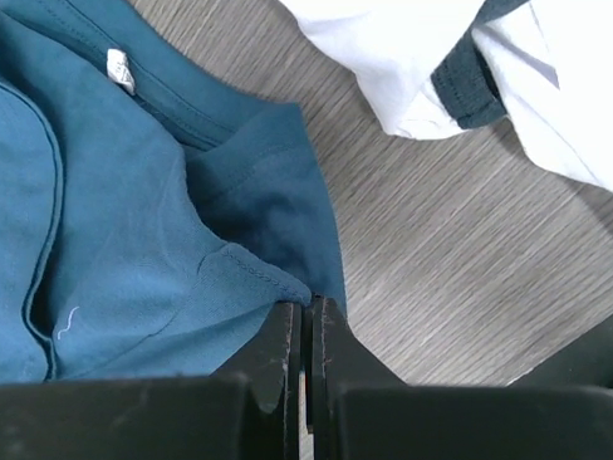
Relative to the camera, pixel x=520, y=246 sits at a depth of 21.4 centimetres.
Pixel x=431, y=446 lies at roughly 3.1 centimetres from the camera.
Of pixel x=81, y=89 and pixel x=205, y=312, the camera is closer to pixel x=205, y=312.
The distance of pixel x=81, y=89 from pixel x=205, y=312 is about 12.3 centimetres.
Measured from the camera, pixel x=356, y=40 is 15.6 centimetres away.
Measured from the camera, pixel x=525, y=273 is 21.7 centimetres away.
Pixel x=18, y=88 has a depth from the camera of 22.8 centimetres.
